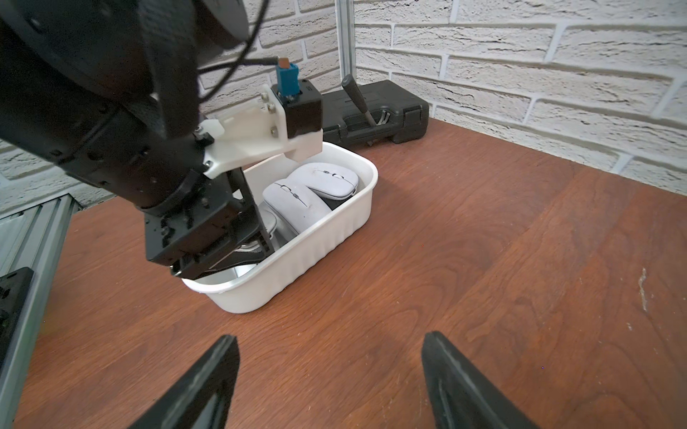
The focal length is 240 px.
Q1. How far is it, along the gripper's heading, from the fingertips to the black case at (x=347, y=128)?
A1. Moving straight along its axis, the tool tip reaches the level of the black case at (x=347, y=128) after 0.401 meters.

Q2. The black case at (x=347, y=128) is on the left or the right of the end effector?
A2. In the photo, the black case at (x=347, y=128) is found to the right of the gripper.

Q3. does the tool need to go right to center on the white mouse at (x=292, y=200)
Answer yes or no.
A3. no

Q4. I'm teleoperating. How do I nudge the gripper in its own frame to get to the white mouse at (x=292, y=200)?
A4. Using the gripper's own axes, the move from the fingertips to the white mouse at (x=292, y=200) is 0.052 meters to the left, 0.036 meters down and 0.213 meters forward.

